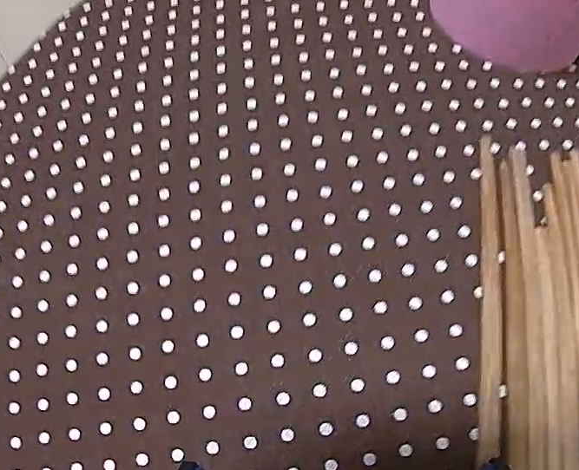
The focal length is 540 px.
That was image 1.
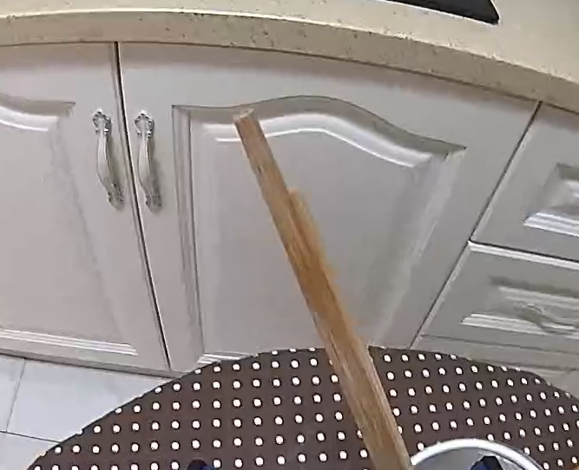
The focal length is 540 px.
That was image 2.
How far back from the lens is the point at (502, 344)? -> The point at (502, 344) sits about 803 mm away.
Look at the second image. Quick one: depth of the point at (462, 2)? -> Its depth is about 493 mm.
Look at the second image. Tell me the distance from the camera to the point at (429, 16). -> Around 461 mm.
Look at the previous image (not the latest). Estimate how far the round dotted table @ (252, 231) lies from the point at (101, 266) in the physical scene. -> That's roughly 56 mm.
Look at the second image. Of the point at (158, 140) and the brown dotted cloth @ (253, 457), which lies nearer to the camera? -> The brown dotted cloth @ (253, 457), it seems.
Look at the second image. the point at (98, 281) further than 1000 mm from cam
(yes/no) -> no
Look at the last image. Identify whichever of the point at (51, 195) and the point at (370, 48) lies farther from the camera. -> The point at (51, 195), by depth.
